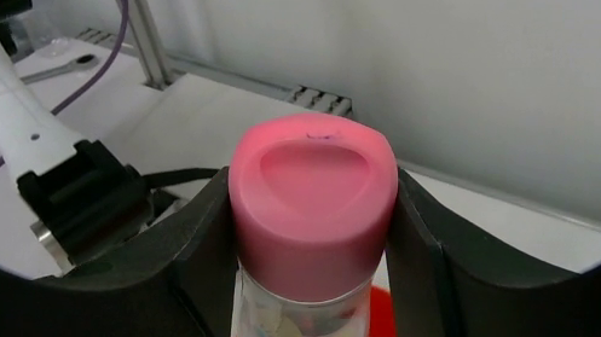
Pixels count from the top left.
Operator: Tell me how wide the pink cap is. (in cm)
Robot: About 3.8 centimetres.
